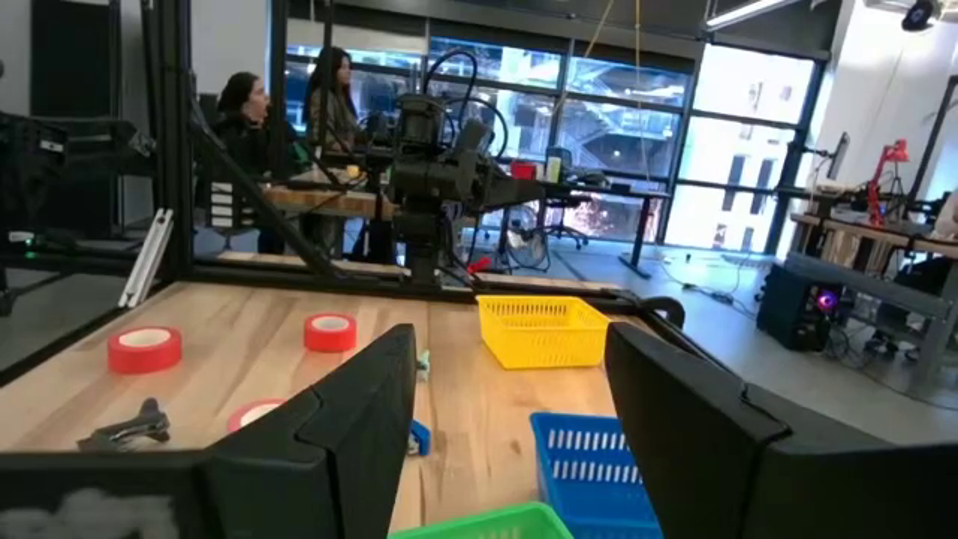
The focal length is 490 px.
How far would my fingertips travel in a straight line to get to the green basket near (536, 515), in centimeters? Tell me briefly. -> Looks like 20.1cm.
